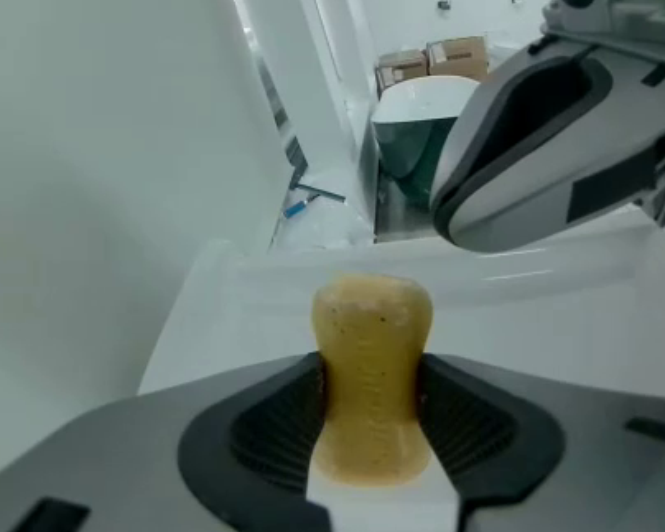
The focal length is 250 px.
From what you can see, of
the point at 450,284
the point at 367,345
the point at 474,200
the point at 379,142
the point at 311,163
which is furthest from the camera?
the point at 311,163

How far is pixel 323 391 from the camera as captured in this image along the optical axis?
0.100 meters

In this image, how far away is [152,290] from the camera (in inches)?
15.89

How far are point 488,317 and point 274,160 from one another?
0.926 metres

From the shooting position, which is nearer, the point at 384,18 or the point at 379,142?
the point at 379,142

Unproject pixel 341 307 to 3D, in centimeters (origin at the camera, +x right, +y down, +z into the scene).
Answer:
(0.3, 1.6, 9.5)

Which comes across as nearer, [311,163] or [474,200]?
[474,200]

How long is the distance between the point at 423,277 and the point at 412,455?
0.498 ft

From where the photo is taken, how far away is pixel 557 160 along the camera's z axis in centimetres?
4.9

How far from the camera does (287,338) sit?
23.4cm

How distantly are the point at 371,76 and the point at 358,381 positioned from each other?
234.4cm

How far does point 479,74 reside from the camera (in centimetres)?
157.8

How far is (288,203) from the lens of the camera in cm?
96.0

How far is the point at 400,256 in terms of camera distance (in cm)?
23.3

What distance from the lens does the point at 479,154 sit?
7.1 cm

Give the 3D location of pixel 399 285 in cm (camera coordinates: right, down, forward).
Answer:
(2.6, 0.8, 9.6)

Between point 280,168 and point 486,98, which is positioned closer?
point 486,98

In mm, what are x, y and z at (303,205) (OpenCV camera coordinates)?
(-108, -220, 887)

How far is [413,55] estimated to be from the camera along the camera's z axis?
187.4 centimetres

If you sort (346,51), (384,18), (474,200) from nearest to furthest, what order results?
(474,200) < (346,51) < (384,18)

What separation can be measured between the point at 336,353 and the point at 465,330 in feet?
0.433

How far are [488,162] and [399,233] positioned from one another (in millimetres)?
1293

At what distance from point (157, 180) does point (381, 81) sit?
256.5 cm
